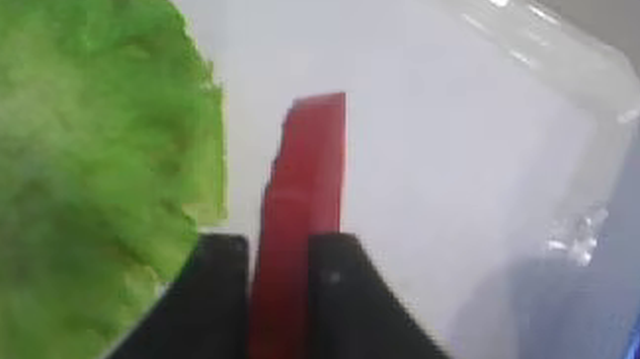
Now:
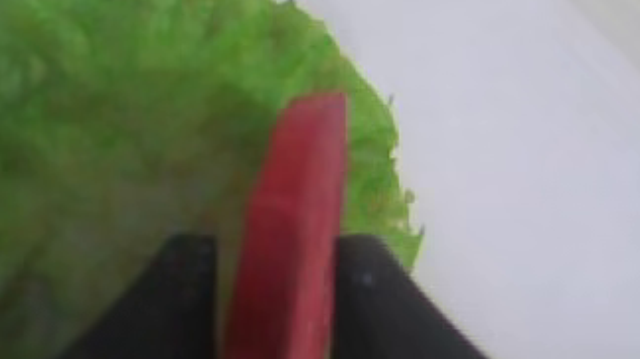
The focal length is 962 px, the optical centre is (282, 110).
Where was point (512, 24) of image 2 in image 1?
out of view
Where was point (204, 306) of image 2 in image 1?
on the gripper
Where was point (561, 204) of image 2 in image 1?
[371, 102]
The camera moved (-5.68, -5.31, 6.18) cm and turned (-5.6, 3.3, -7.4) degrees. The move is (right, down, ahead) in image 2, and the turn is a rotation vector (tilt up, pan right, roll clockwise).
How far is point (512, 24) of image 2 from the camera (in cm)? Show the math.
Match in image 1: out of view, so can't triangulate
Depth by eye ≈ 23.5 cm
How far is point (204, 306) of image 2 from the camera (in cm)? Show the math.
Match in image 1: it moves with the camera, so can't triangulate
Depth by eye ≈ 10.2 cm
